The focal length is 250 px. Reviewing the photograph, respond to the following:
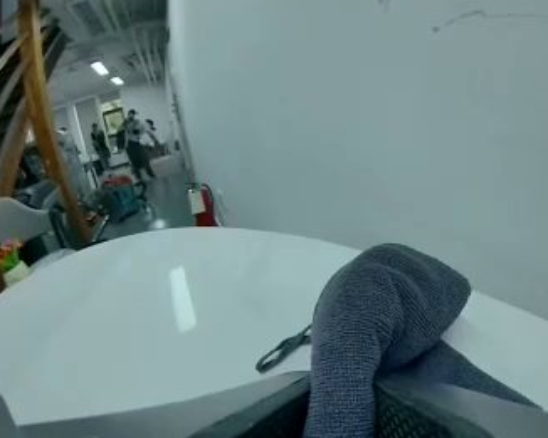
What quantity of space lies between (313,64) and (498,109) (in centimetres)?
24.4

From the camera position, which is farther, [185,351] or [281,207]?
[281,207]

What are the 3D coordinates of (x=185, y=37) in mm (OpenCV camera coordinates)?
(-543, -1023, 1341)

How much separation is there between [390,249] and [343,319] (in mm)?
39

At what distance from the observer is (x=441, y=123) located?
0.520 feet

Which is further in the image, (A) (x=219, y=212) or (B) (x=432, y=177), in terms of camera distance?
(A) (x=219, y=212)

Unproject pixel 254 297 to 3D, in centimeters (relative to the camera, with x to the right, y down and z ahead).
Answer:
(-1.5, 5.3, 17.1)

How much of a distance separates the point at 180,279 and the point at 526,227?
10.17 inches

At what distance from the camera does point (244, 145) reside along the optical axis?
69.3 centimetres

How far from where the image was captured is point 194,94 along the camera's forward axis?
140.3cm

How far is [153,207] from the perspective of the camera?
116.13 inches

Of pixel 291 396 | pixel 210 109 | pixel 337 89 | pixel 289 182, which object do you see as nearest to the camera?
pixel 291 396

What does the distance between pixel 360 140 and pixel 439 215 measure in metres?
0.120

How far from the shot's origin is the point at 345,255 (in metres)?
0.195

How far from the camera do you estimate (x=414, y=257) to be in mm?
101

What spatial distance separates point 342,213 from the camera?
31.7cm

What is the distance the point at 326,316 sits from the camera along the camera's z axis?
0.094 meters

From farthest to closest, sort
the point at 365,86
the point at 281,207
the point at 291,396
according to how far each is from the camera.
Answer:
the point at 281,207 > the point at 365,86 > the point at 291,396

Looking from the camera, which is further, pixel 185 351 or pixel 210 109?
pixel 210 109

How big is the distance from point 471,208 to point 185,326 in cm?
21.5

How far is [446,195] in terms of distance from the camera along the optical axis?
0.166 metres

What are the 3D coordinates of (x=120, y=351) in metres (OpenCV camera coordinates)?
(-0.105, 0.081, 0.149)

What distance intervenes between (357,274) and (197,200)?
1644mm
